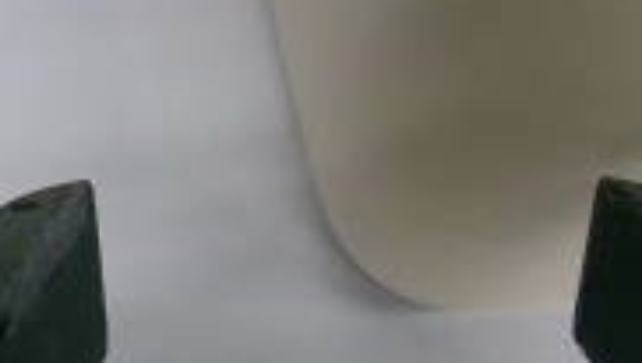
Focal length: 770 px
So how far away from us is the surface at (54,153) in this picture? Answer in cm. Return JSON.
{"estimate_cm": 18.9}
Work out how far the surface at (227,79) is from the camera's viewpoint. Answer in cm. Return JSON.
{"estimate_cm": 20.5}
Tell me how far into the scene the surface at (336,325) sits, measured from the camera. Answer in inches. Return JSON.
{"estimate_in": 7.1}
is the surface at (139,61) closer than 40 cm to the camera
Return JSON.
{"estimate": true}
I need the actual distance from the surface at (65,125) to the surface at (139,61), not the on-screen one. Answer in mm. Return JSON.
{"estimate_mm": 26}
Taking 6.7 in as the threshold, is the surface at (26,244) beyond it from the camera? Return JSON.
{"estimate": false}
